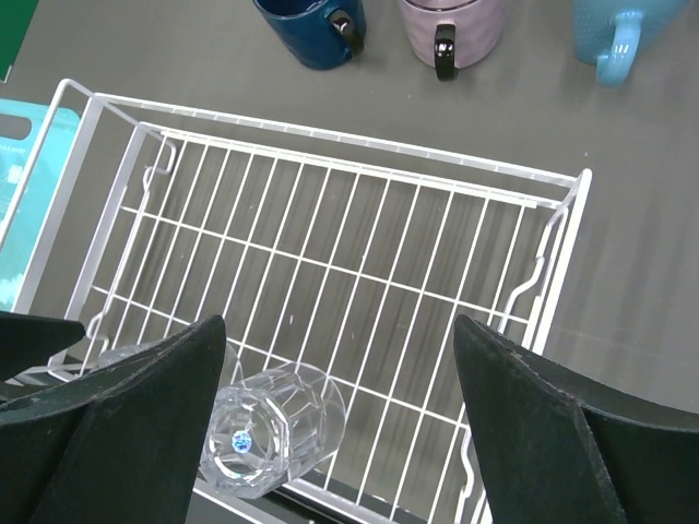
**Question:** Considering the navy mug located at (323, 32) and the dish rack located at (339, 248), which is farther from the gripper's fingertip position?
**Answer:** The navy mug.

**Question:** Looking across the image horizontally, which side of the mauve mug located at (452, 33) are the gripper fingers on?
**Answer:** Left.

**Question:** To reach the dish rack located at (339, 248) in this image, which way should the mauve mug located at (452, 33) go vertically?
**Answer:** Down.

